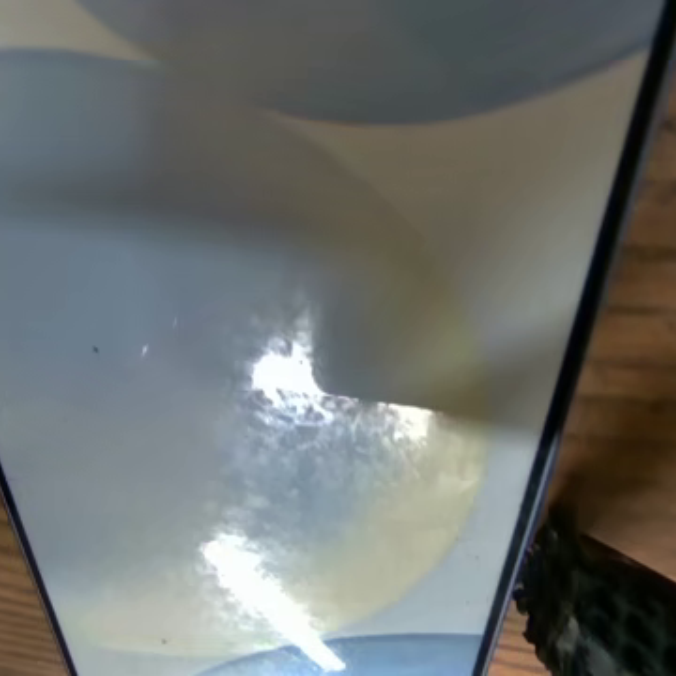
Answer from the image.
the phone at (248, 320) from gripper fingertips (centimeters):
4
